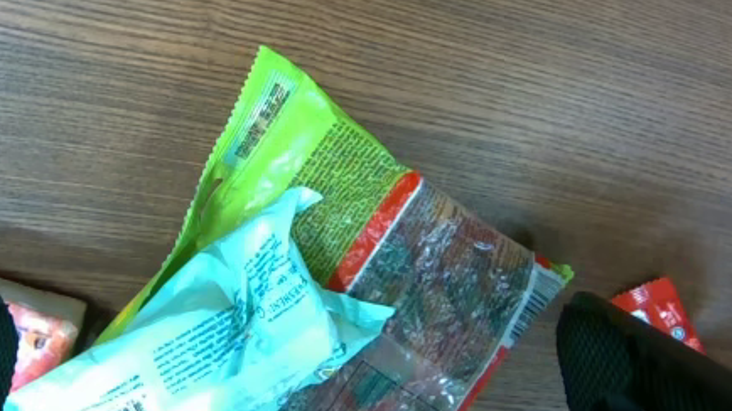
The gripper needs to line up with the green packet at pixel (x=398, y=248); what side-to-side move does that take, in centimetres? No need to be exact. 4 centimetres right
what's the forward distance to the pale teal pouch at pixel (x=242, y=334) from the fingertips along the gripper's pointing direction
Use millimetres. 61 millimetres
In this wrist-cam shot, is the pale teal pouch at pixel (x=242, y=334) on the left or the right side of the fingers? Left
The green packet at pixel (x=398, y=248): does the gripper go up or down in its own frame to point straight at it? Down
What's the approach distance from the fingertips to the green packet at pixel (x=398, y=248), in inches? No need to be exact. 4 inches
